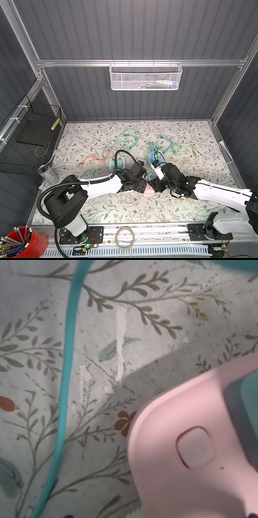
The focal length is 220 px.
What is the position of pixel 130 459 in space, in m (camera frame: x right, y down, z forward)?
(0.001, 0.027, 0.091)

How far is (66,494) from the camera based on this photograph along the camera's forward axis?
0.391ft

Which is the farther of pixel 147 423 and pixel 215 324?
pixel 215 324

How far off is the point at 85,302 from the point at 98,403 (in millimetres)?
51

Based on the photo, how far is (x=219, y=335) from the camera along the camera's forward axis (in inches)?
4.95

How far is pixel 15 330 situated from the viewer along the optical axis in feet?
0.409

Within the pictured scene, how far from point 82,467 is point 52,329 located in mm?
70

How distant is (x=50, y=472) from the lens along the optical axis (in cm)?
11.9

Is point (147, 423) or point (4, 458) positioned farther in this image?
point (4, 458)

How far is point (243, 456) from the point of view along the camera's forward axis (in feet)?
0.295

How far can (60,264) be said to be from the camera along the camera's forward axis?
12.7 cm

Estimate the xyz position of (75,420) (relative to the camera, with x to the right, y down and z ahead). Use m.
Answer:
(-0.027, 0.016, 0.122)

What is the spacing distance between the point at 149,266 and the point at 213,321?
47mm

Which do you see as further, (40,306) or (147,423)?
(40,306)

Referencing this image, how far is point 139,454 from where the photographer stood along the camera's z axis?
9.1 cm

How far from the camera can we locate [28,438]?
121 mm

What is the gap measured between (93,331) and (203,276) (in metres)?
0.071

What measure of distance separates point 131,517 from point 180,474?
0.041 meters

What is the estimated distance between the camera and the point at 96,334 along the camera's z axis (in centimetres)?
12.5

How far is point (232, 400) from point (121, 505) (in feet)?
0.257

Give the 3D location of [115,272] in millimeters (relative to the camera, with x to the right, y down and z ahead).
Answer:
(-6, -60, 128)
